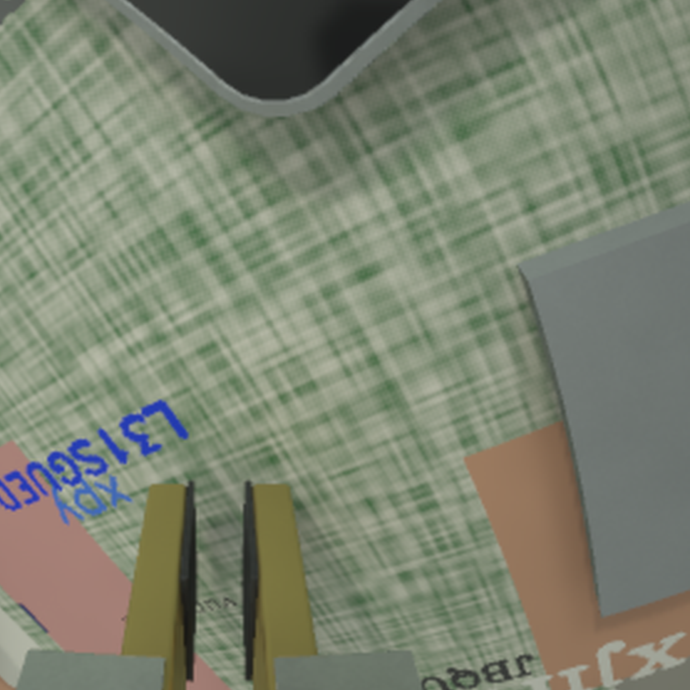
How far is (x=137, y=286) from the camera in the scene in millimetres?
86

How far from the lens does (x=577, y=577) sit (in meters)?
0.103

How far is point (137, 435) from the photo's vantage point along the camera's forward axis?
98mm

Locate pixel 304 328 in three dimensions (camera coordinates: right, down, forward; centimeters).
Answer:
(-0.6, -0.2, 8.7)

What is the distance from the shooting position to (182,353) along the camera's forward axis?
0.090 m

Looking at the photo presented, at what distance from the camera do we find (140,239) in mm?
83

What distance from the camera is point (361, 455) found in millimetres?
96

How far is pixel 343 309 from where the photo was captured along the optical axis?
85mm

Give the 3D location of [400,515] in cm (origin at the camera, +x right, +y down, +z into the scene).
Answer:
(1.0, 2.9, 10.0)

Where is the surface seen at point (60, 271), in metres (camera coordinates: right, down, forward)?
(-0.045, -0.013, 0.086)

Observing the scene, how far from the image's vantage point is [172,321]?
88 mm

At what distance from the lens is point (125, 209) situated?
0.081 metres
